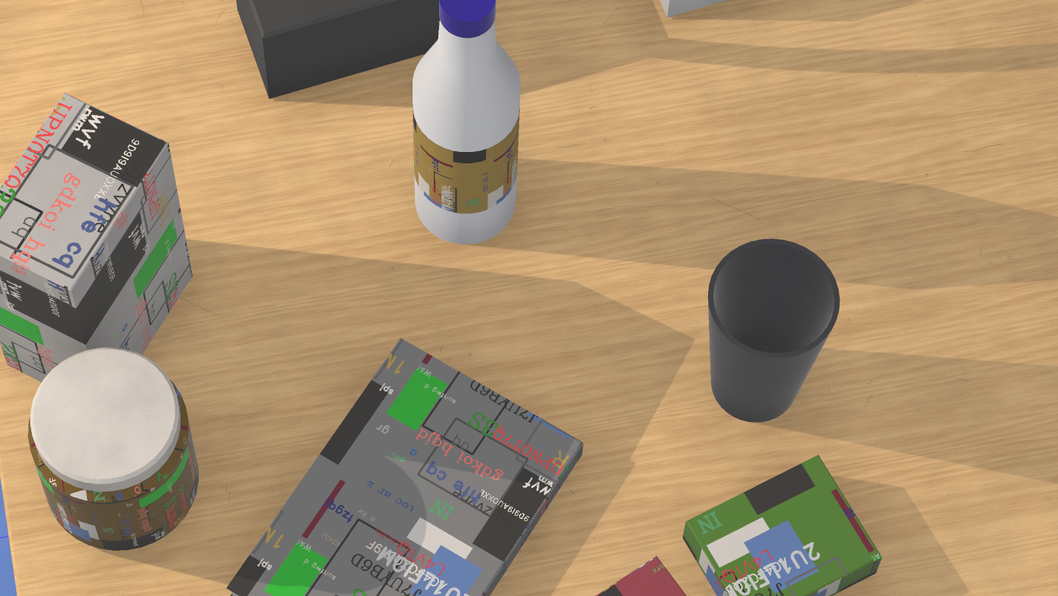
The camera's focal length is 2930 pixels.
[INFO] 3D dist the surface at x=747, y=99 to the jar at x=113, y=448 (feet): 1.5
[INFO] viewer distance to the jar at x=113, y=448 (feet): 5.1
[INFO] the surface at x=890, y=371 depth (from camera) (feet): 5.6
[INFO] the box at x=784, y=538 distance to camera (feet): 5.3
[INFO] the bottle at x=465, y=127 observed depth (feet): 5.3
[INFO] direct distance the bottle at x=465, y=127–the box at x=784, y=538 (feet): 0.9
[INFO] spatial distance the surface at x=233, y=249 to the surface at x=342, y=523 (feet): 0.6
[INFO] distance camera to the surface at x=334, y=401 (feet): 5.5
